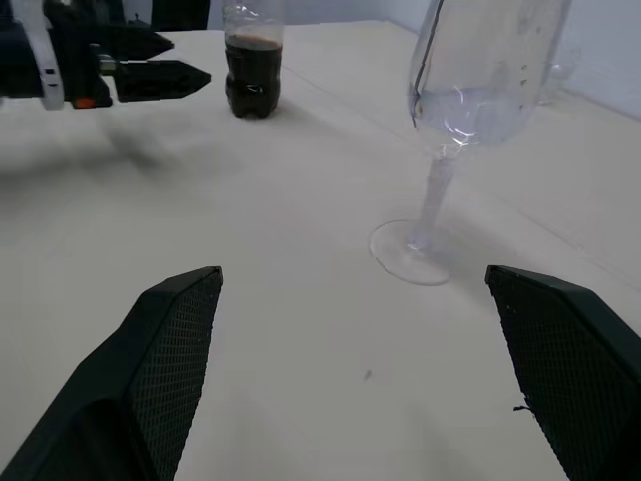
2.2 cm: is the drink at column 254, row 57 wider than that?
Yes
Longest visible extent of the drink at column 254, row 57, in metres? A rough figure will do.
0.08 m
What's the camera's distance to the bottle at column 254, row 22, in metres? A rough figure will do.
0.38 m
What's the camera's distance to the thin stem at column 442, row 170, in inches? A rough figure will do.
9 in
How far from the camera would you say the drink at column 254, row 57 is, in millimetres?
385 mm
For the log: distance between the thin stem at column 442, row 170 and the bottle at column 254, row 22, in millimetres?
253 mm
